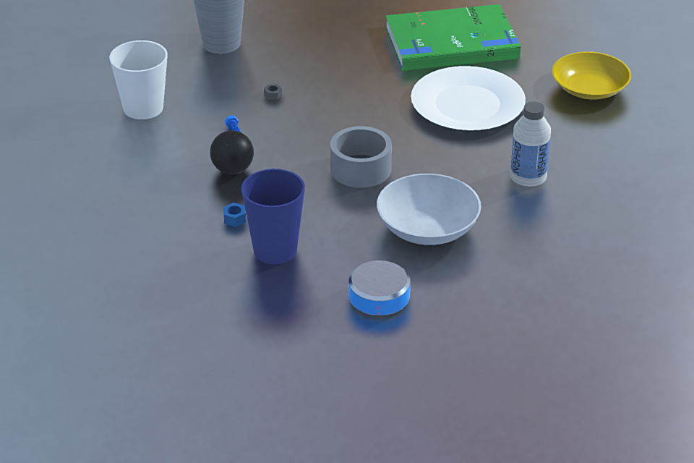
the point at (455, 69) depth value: 2.74 m.
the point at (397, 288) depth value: 2.28 m.
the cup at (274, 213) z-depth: 2.30 m.
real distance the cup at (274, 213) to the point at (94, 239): 0.29 m.
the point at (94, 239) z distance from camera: 2.42 m.
